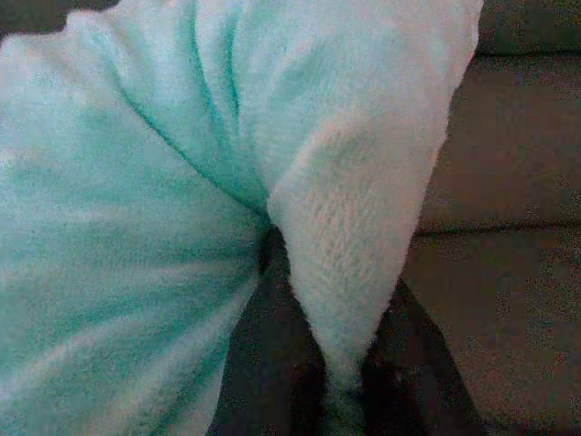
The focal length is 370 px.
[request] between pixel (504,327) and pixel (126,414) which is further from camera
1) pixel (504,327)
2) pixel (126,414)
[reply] 1
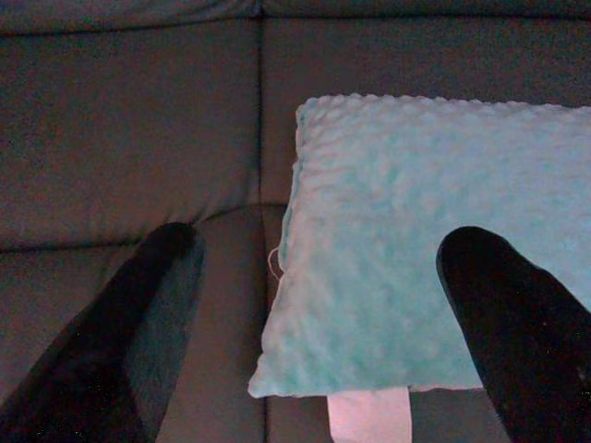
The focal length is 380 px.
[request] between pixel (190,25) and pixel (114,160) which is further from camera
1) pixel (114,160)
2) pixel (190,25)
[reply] 2
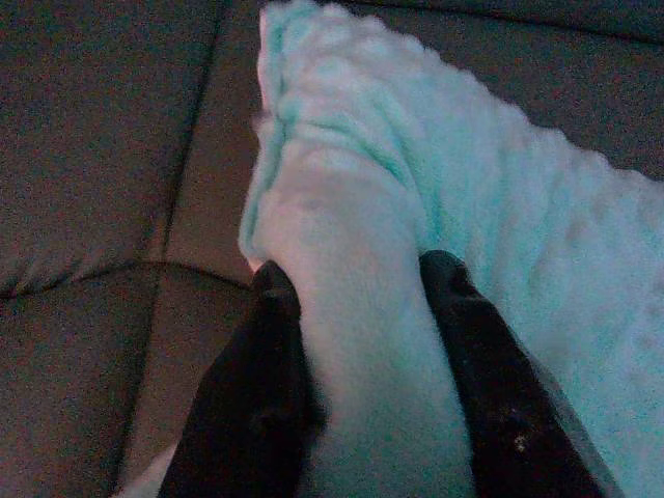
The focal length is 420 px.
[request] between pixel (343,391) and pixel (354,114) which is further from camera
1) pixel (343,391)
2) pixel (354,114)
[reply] 2
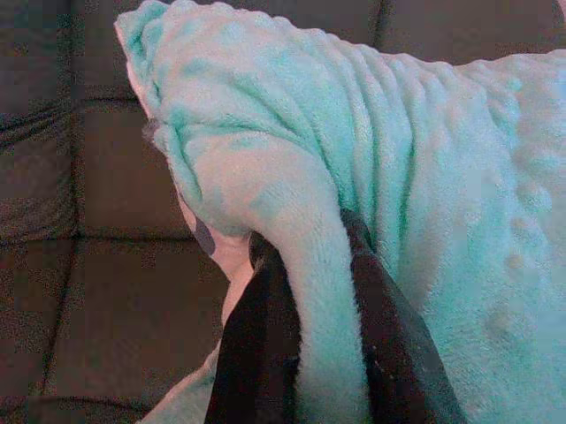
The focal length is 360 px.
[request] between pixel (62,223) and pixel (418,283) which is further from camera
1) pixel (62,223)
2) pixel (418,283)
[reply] 1
